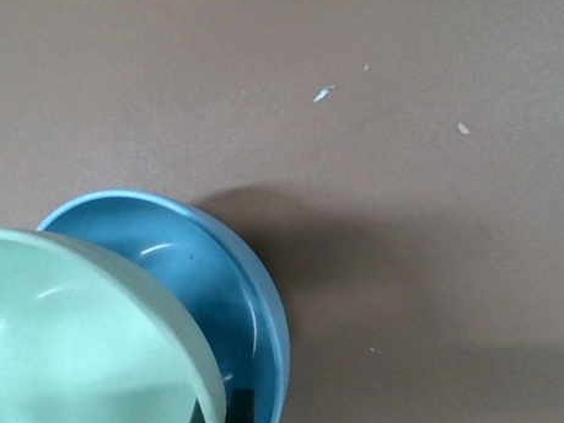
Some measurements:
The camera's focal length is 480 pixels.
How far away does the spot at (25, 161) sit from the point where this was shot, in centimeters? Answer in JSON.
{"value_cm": 26.4}
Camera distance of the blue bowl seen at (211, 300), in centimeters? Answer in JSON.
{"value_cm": 20.2}
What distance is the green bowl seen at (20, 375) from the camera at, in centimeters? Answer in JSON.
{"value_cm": 16.7}
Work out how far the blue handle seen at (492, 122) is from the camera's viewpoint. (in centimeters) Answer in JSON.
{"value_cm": null}
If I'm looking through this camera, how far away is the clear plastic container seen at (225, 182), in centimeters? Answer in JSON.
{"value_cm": null}
